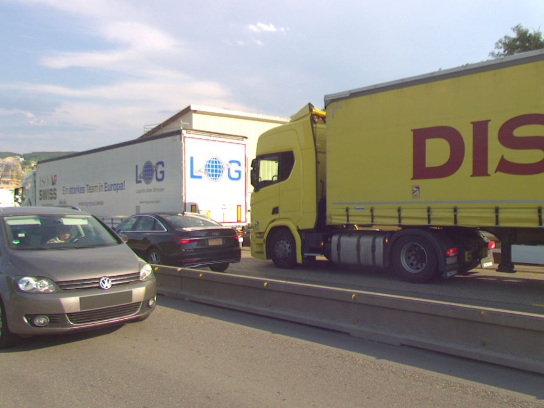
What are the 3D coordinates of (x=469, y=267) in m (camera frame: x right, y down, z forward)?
(4.37, 1.37, 9.92)

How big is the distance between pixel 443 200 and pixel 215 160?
8763 mm

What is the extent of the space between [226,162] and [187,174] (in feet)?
5.09

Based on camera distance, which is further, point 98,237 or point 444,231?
point 444,231

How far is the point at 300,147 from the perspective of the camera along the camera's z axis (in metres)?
11.2

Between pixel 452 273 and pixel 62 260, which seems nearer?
pixel 62 260

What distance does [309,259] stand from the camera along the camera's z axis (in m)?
11.5

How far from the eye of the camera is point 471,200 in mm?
8084

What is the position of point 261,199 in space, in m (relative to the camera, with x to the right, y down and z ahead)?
(-0.26, -0.11, 12.17)

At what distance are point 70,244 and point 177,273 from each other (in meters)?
1.94

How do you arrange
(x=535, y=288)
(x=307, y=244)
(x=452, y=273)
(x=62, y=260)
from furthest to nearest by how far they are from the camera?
(x=307, y=244) > (x=452, y=273) > (x=535, y=288) > (x=62, y=260)

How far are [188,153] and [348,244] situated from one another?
684 centimetres

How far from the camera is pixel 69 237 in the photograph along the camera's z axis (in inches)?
314

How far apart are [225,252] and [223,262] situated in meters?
0.22

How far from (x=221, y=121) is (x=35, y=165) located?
48.6ft

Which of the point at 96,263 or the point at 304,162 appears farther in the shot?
the point at 304,162

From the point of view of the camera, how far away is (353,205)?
9930mm

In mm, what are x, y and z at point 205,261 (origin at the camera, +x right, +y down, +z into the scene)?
(-1332, 1134, 9575)

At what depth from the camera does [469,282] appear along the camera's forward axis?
334 inches

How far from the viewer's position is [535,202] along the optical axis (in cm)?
730

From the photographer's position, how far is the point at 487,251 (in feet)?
31.5

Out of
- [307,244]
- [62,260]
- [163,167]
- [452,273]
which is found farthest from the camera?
[163,167]

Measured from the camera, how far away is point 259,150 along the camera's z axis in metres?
12.4
